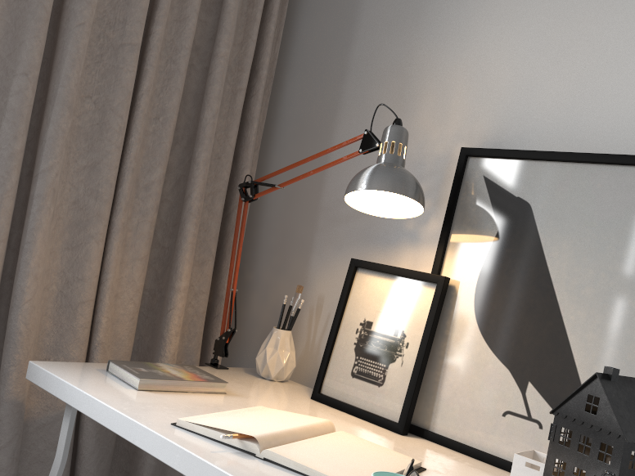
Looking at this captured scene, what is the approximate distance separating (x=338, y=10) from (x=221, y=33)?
0.34 metres

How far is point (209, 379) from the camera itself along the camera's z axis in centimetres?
150

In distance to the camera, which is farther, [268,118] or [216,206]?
[268,118]

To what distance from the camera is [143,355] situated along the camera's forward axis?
1865 millimetres

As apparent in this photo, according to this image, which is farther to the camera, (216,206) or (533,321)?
(216,206)

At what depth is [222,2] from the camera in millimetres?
1922

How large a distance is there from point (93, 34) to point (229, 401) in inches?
35.2

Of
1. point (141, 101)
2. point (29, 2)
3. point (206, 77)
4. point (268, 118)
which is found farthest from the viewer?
point (268, 118)

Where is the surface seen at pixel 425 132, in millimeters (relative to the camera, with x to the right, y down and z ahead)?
(252, -249, 1715)

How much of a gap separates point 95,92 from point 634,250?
119 centimetres

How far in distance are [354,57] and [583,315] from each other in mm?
923

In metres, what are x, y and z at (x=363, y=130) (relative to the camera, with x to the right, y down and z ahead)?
(0.12, -0.27, 1.84)

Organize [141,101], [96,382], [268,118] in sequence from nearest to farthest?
[96,382]
[141,101]
[268,118]

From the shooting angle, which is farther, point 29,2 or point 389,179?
point 29,2

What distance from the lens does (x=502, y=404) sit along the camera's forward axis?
1.40m

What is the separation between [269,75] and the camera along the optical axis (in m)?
2.02

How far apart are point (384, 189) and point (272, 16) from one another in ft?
2.66

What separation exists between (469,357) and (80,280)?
89 centimetres

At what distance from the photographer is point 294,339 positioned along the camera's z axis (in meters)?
1.89

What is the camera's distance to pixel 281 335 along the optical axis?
5.82 ft

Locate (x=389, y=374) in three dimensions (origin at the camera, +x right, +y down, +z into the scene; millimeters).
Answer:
(151, 289, 1536)

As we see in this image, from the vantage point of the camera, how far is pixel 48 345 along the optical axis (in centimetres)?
164

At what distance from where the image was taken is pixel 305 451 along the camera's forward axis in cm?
114
